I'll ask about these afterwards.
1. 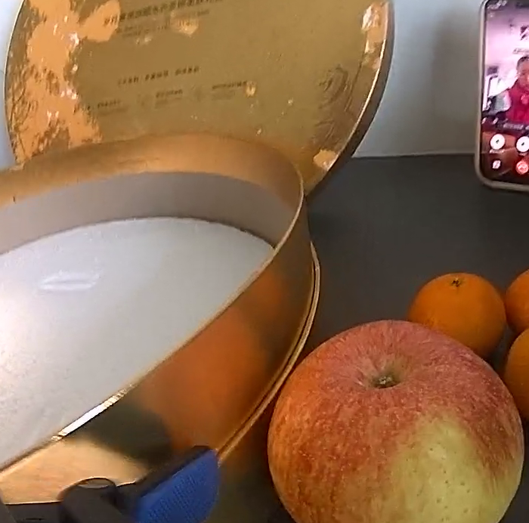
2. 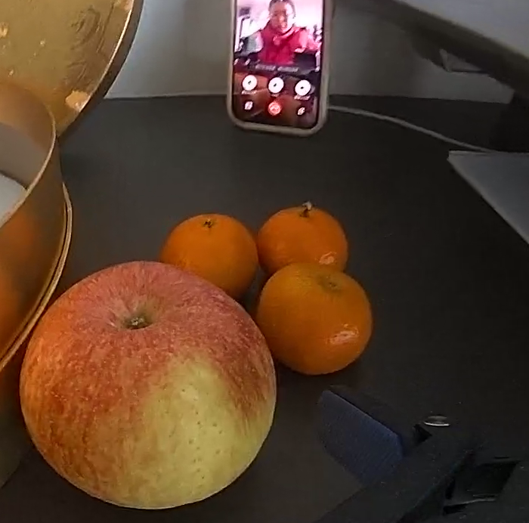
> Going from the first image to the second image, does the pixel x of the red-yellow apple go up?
no
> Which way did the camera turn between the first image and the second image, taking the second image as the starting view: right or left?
left
